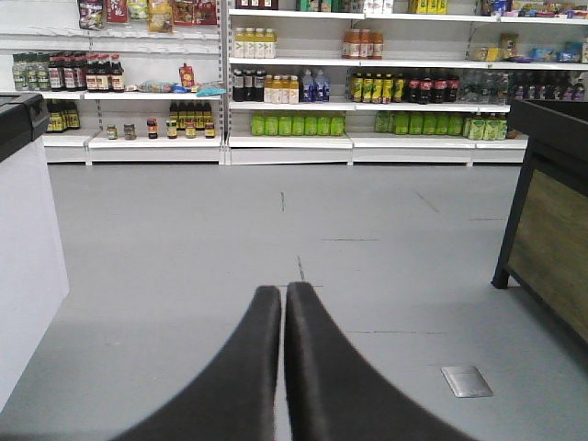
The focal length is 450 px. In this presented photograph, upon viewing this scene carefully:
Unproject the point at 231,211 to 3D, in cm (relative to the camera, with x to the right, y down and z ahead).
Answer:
(-27.9, 6.0, 242.0)

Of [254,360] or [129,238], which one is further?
[129,238]

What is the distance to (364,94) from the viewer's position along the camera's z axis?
321.8cm

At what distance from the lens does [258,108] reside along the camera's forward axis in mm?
3092

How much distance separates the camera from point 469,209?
2578 millimetres

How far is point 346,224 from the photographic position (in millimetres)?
2321

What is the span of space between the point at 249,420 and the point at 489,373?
1540 mm

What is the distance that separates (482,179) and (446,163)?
336 millimetres

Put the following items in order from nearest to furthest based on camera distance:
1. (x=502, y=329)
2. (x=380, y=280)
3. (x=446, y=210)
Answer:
(x=502, y=329), (x=380, y=280), (x=446, y=210)

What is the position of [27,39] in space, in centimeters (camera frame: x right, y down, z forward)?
(-173.9, -108.8, 309.8)

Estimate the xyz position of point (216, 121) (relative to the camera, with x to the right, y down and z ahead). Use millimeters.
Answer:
(-512, -596, 3428)

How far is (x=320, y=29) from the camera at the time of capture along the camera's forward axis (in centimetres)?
322.1

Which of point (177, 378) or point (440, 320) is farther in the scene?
point (440, 320)

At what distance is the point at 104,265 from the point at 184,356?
0.682 meters

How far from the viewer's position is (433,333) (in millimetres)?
1553

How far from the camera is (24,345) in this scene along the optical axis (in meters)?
0.914

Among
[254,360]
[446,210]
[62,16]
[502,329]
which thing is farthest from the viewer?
[62,16]

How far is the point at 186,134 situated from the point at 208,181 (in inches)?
21.40

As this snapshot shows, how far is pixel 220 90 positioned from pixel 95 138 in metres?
0.931

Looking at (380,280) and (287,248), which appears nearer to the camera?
(380,280)

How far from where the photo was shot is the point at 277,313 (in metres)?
0.118

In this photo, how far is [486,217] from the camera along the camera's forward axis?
97.44 inches

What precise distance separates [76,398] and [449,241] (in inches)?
66.69
